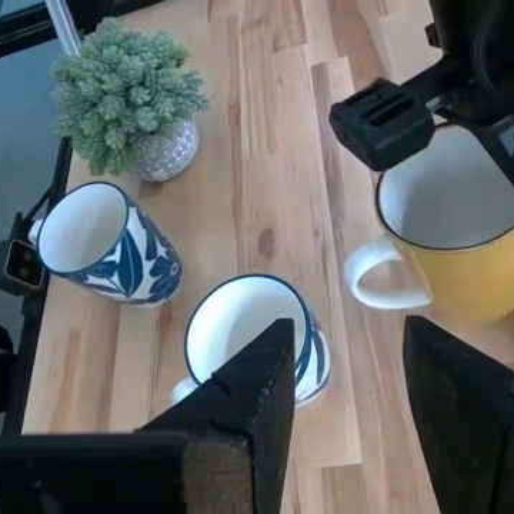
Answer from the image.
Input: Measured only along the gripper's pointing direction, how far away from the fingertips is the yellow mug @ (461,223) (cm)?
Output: 19.1 cm
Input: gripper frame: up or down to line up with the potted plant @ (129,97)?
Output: up
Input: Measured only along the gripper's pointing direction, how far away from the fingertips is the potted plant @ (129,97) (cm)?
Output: 35.3 cm
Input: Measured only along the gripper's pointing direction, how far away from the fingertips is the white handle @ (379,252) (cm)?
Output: 16.6 cm
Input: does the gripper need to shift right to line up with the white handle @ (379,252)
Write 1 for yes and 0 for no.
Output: 1
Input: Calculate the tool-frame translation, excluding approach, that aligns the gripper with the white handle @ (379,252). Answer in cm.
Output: right 3.2 cm; down 3.9 cm
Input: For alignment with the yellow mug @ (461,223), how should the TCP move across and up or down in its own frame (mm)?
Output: right 89 mm; down 28 mm
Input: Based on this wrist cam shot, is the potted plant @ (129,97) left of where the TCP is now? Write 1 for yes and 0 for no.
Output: 1
